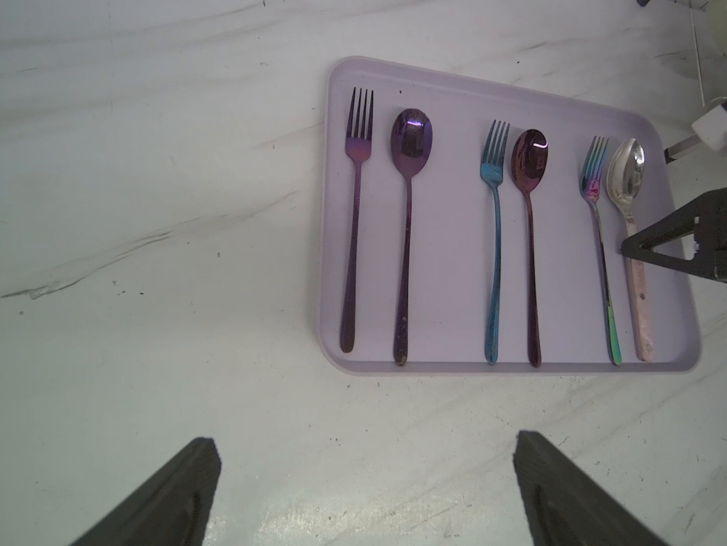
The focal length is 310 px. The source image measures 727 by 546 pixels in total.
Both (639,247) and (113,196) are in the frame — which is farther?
(639,247)

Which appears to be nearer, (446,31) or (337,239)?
(337,239)

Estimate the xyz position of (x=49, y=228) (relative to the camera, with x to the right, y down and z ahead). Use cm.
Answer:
(-22.5, -3.0, 20.3)

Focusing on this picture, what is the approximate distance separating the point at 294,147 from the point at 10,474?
0.28m

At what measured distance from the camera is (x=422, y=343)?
259 mm

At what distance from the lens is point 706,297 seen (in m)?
0.35

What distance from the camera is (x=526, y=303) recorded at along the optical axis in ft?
0.96

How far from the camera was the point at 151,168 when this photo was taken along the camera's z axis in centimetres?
22.8

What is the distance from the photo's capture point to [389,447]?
0.24 metres

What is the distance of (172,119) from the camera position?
0.786 feet

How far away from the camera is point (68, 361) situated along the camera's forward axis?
0.632 feet

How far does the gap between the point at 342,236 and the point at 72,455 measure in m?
0.23

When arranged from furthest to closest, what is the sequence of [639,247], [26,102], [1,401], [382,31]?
[382,31] > [639,247] > [26,102] > [1,401]

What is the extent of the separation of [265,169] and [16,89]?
190 millimetres

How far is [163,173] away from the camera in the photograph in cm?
23.0

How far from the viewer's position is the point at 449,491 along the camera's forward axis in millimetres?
244

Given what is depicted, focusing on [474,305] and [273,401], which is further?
[474,305]

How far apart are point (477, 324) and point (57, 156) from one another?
356mm

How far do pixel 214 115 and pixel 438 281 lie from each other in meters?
0.23

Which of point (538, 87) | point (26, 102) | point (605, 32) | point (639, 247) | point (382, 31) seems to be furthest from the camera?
point (605, 32)

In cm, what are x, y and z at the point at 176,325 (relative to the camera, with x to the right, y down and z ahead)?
(-13.6, 3.6, 21.3)

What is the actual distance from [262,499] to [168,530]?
17.1cm

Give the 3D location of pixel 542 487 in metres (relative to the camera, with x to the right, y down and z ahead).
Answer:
(0.046, 0.052, 0.082)
